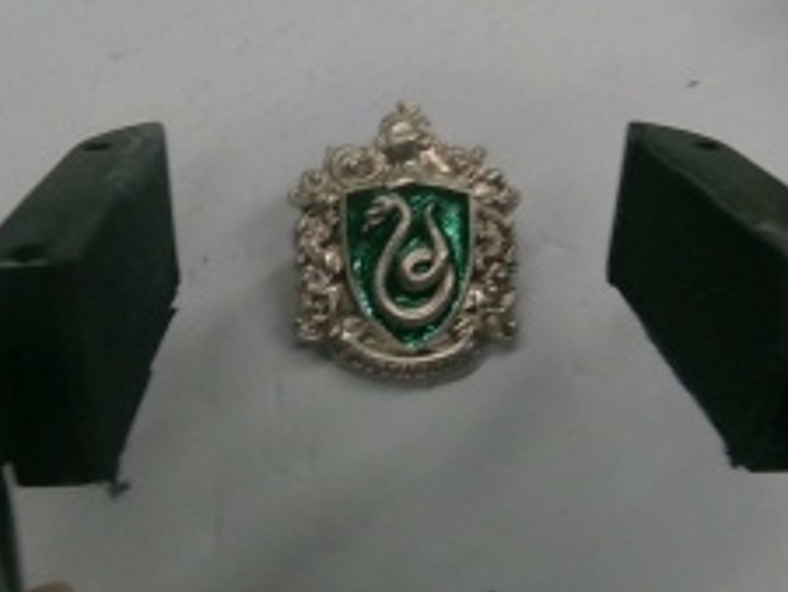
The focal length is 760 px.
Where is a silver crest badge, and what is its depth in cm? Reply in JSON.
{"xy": [404, 246], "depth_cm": 10.3}
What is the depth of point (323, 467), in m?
0.105
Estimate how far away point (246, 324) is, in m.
0.113
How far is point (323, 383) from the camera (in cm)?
11.0
